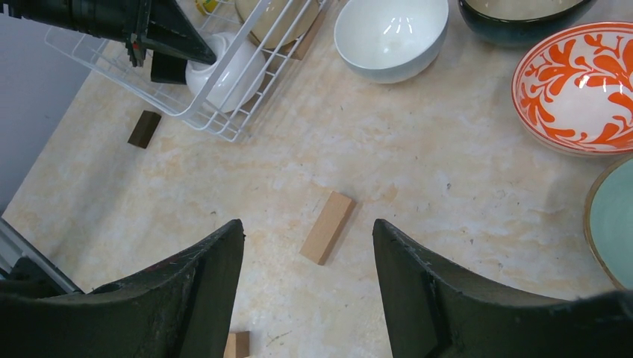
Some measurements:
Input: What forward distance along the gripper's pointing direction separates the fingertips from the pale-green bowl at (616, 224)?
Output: 4.5 cm.
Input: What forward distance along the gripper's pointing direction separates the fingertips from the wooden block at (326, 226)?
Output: 9.9 cm.
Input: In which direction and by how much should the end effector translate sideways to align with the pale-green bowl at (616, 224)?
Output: 22.3 cm right.
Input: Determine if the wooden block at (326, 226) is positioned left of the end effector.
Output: No.
